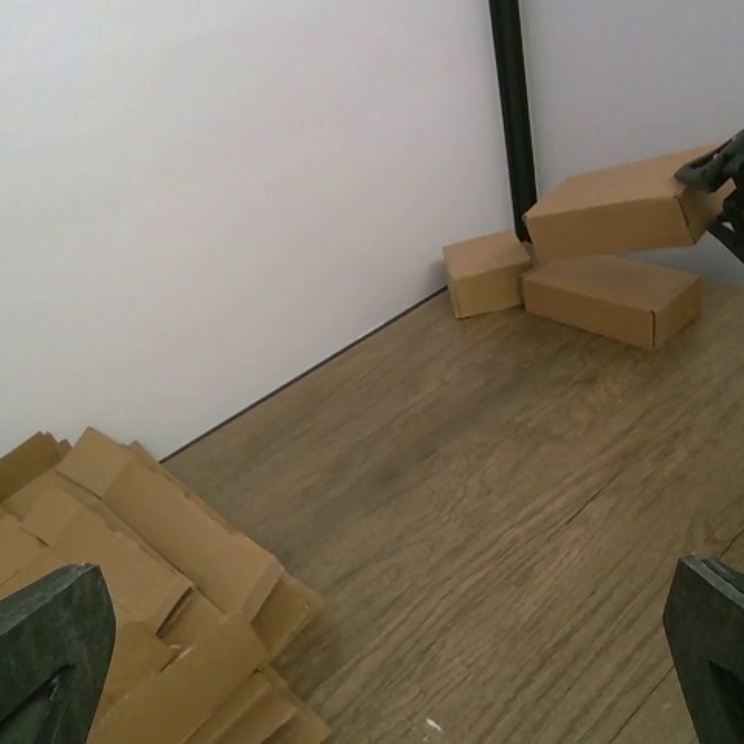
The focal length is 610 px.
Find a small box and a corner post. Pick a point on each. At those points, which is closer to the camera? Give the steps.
Small box: at (485, 275), depth ~ 77.3 cm
Corner post: at (509, 124), depth ~ 91.0 cm
Compare the depths: 77.3 < 91.0
Closer to the camera: small box
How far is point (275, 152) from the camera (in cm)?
70.4
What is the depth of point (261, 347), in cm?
76.9
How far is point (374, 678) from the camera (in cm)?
42.2
